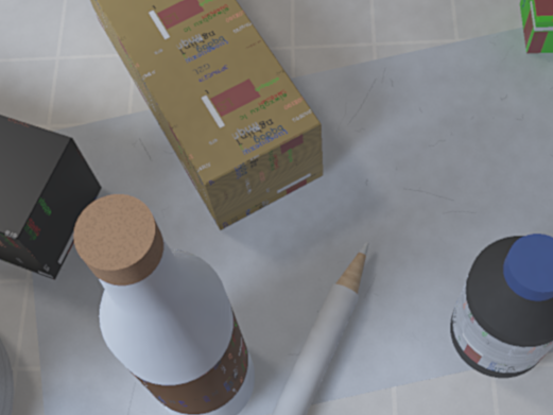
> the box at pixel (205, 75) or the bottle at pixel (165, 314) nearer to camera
The bottle
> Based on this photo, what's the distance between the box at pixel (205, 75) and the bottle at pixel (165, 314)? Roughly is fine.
21 centimeters
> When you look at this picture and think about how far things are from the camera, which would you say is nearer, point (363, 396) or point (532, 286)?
Point (532, 286)
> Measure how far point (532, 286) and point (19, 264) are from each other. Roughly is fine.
32 centimeters
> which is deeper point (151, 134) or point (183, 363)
Point (151, 134)
